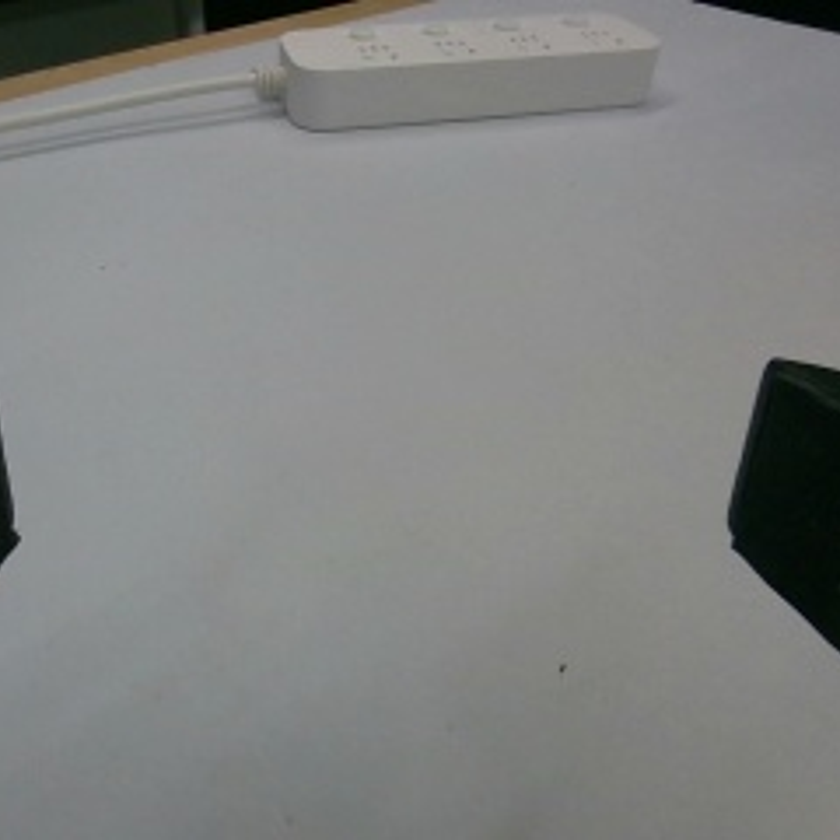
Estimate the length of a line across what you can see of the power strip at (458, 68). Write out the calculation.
Actual size ≈ 19.6 cm
Edges: (290, 82), (656, 53)
Size in the image = √((656 - 290)² + (82 - 53)²) = 367 px
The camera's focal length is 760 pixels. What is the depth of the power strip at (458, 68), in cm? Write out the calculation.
Depth = focal length · actual size / size in the image = 760 · 19.6 / 367 = 40.6 cm
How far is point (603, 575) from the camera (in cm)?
19.1
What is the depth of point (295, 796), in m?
0.152
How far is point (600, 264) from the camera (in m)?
0.300
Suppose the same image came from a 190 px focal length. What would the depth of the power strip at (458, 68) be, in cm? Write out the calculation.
Depth = focal length · actual size / size in the image = 190 · 19.6 / 367 = 10.1 cm
